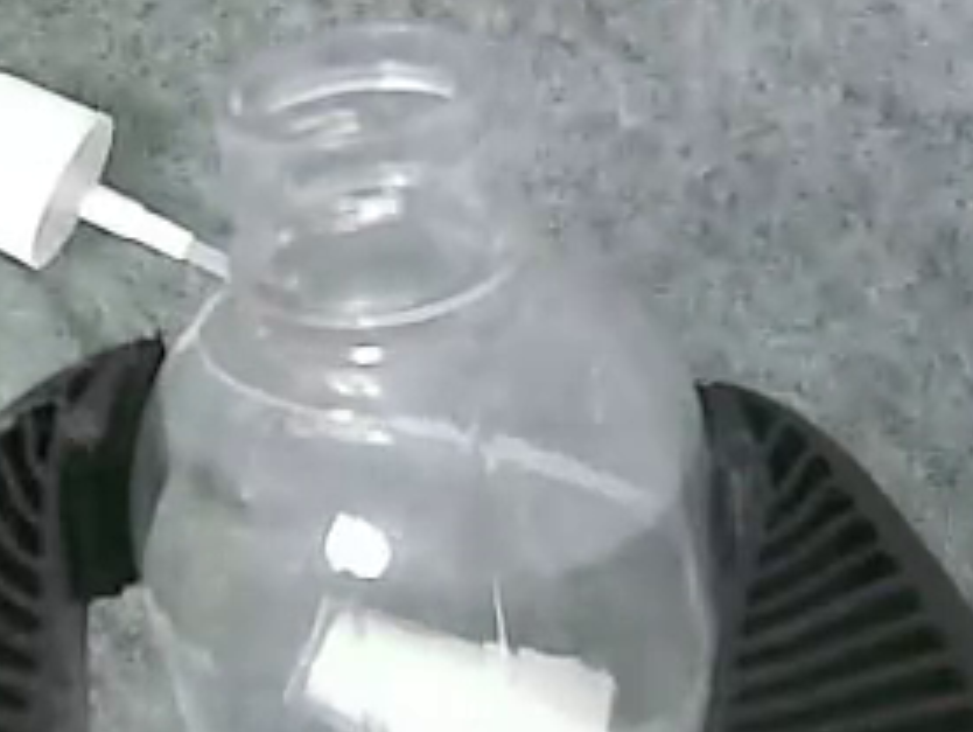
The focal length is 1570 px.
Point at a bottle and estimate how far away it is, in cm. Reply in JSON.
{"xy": [421, 488], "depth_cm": 12.4}
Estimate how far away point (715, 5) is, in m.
0.239
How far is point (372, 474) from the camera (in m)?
0.125
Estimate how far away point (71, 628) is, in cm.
10.7
